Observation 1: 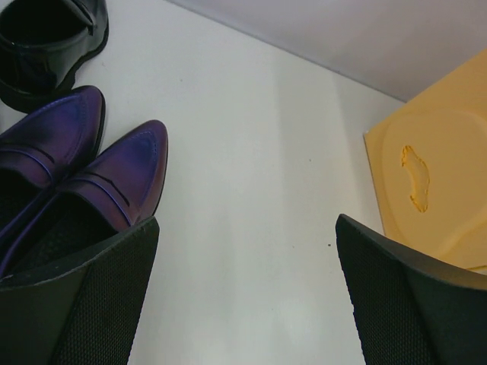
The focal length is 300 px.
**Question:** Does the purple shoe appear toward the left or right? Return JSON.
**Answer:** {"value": "left"}

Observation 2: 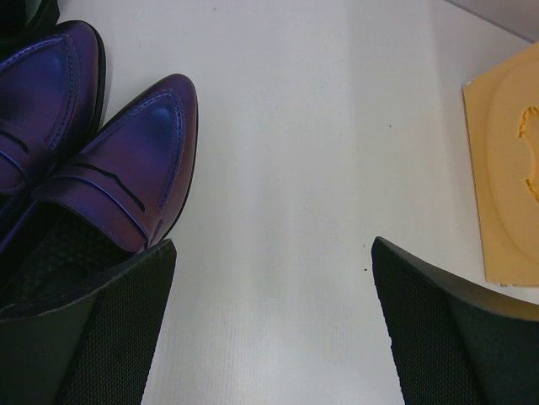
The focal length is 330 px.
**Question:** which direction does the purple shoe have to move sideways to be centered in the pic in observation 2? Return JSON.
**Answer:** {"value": "right"}

